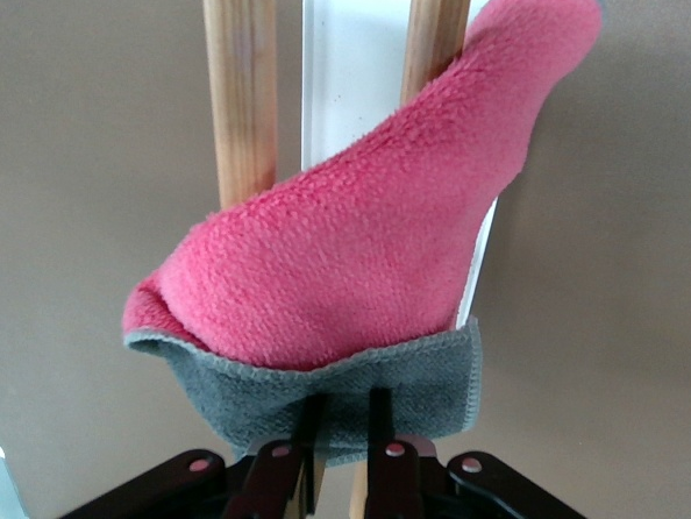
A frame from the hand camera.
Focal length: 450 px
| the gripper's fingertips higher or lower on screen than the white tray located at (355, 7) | Lower |
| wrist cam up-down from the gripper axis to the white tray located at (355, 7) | Up 7 in |
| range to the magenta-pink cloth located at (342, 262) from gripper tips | 3 in |
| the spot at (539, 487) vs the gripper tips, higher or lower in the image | Lower |
